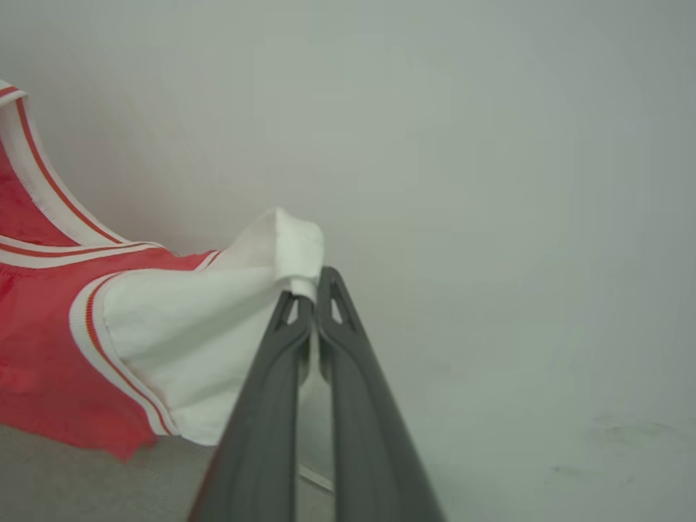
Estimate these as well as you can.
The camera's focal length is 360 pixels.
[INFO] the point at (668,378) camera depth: 0.325 m
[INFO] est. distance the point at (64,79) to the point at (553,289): 0.424 m
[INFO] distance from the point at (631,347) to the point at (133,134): 0.452 m
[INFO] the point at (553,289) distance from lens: 0.294 m
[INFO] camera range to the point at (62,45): 0.238 m
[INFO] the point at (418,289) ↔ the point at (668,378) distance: 0.233 m
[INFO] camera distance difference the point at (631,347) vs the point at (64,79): 0.062 m
